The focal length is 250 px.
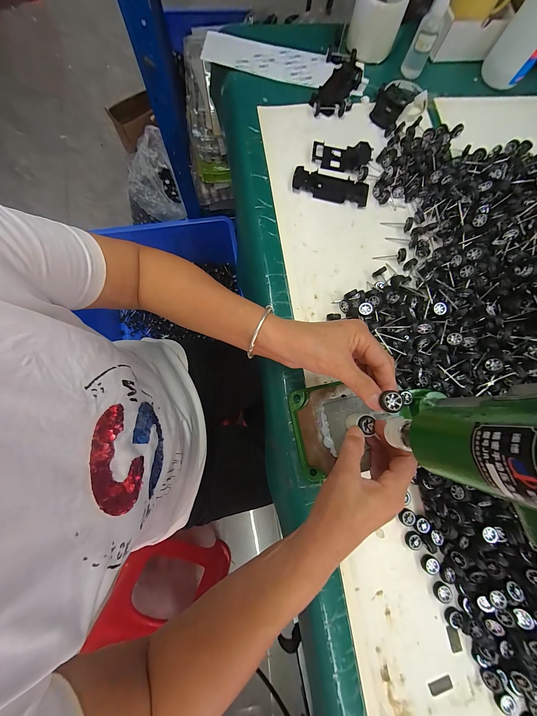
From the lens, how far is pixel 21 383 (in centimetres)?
17.2

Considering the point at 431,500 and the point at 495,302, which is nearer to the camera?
the point at 431,500

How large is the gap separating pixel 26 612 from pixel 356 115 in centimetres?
72.7

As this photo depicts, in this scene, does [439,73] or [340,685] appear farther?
[439,73]

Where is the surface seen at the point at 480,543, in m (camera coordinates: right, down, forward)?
(0.257, 0.225, 0.302)

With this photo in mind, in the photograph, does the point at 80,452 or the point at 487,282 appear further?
the point at 487,282

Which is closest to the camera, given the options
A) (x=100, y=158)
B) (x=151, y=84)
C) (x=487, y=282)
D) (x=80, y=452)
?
(x=80, y=452)

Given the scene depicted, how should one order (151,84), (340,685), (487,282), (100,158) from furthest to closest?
1. (100,158)
2. (151,84)
3. (487,282)
4. (340,685)

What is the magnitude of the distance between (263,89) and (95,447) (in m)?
0.605

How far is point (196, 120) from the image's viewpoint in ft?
2.261

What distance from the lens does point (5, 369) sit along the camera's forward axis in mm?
166

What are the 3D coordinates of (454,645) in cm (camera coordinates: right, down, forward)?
(22.4, 34.6, 30.0)

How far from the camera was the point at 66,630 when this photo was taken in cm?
16.9

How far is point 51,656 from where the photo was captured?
15.8 cm

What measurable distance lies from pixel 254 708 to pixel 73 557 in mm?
1630

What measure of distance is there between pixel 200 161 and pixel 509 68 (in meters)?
0.709

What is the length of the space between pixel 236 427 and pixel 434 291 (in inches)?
18.64

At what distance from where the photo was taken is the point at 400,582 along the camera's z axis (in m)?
0.312

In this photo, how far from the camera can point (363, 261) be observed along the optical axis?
1.294 ft

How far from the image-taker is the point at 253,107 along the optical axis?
0.438 m

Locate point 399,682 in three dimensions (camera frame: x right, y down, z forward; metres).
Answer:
(0.154, 0.380, 0.292)

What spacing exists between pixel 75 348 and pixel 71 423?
0.205ft

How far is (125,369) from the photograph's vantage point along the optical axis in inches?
10.65
